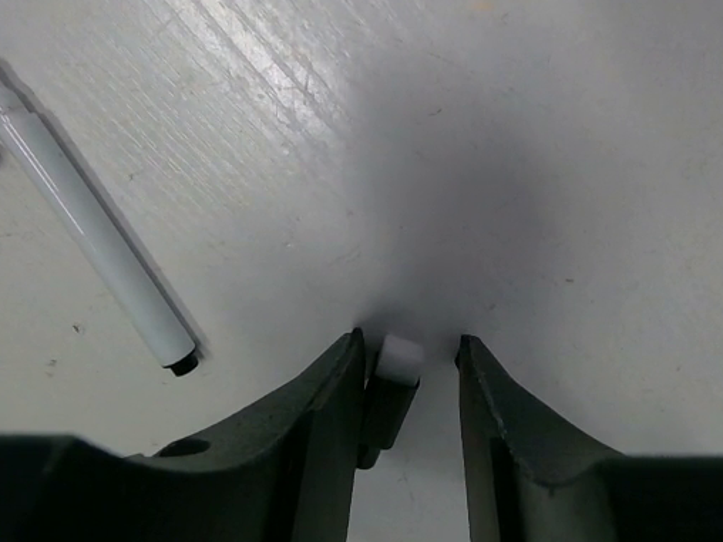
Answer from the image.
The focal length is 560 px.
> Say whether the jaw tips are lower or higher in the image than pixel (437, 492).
The jaw tips are higher in the image.
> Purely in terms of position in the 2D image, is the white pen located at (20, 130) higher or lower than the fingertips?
The white pen located at (20, 130) is higher in the 2D image.
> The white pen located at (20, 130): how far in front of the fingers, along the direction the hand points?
2.3cm or so.
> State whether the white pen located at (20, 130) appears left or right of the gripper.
I'd say left.
